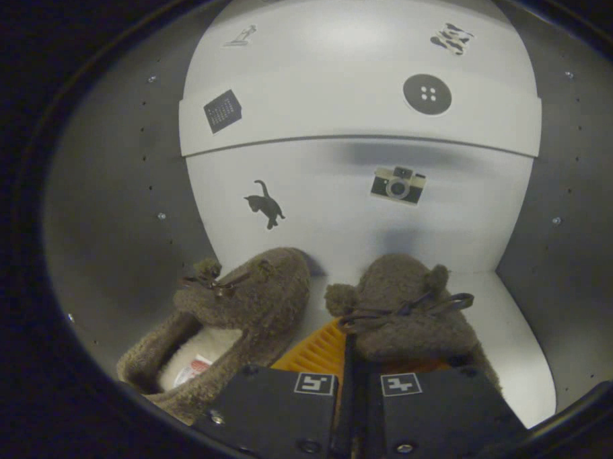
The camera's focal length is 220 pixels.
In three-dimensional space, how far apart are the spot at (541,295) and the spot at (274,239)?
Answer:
Around 267 mm, point to point.
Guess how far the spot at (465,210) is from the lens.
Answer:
157 mm, roughly.
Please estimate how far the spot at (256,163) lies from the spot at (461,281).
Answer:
Close to 245 mm.
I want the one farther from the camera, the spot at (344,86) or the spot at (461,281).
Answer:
The spot at (461,281) is the more distant one.
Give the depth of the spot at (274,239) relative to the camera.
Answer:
About 222 mm from the camera.
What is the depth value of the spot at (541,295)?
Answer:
Around 98 mm.
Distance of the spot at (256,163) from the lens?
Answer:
That's 180 mm.
